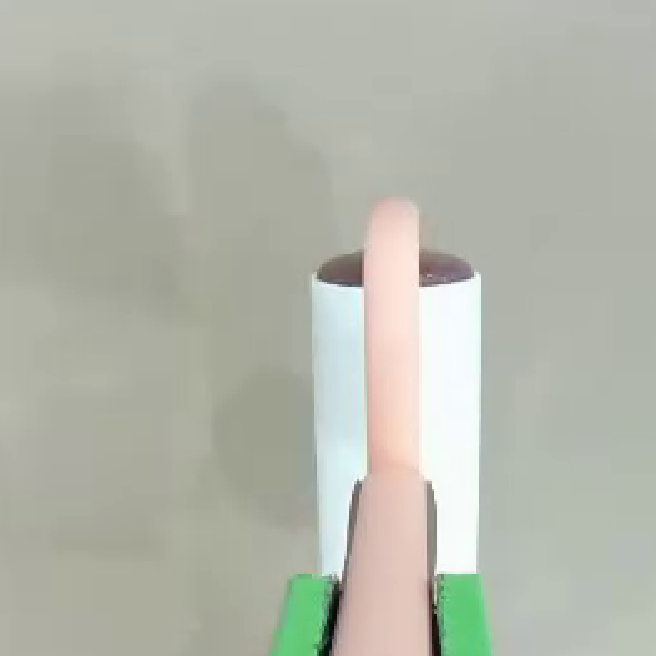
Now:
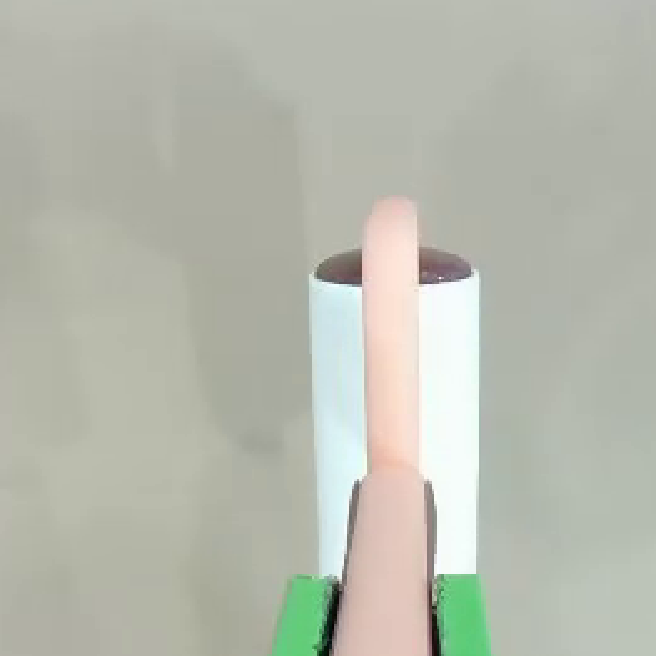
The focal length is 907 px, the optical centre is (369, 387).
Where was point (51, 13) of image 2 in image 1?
[85, 18]
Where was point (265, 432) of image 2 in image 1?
[308, 497]
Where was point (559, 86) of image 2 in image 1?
[605, 125]
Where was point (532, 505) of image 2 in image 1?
[565, 563]
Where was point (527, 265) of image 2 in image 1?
[570, 314]
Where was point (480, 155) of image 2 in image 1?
[529, 197]
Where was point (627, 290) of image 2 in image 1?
out of view
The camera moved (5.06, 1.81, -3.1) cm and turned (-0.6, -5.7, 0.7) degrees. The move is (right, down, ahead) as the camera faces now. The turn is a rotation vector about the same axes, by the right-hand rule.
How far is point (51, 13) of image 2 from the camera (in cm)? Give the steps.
Same point in image 1: (85, 18)
Lens distortion: too large to triangulate
Estimated depth ≈ 29.1 cm
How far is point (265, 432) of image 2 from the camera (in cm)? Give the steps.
Same point in image 1: (308, 497)
Lens distortion: small
Without the rotation = (308, 497) rotated by (0.6, 5.7, -0.7) degrees = (400, 487)
Parallax in x = 400 - 265 = 135 px
Pixels from centre = 400 - 369 = 31 px
Depth = (focal length * move right - pixels from centre * move ahead) / parallax = (907 * 5.06 - 31 * (-3.1)) / 135 = (4589.42 - (-96.1)) / 135 = 4685.52 / 135 = 34.7 cm
